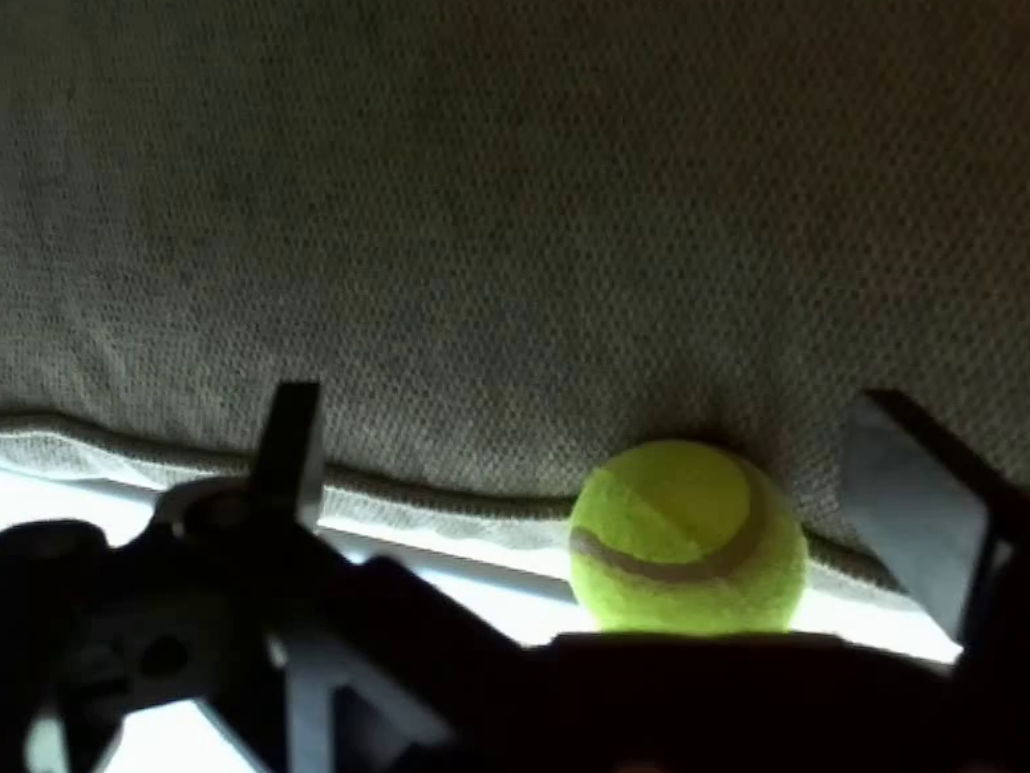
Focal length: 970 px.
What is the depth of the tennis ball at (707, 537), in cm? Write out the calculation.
True span ≈ 6.0 cm
Endpoints: (568, 537), (806, 537)
Span in pixels = 806 - 568 = 238 px
Distance = focal length × true span / span in pixels = 970 × 6.0 / 238 = 24.5 cm
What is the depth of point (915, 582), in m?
0.14
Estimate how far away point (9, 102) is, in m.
0.35
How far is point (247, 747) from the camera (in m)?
0.11
